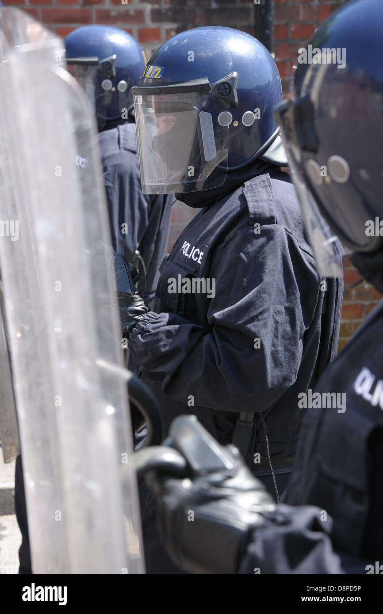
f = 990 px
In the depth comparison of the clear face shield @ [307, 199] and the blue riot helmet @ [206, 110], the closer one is the clear face shield.
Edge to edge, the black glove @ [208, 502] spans 0.4ft.
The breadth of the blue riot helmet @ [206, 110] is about 0.9ft.
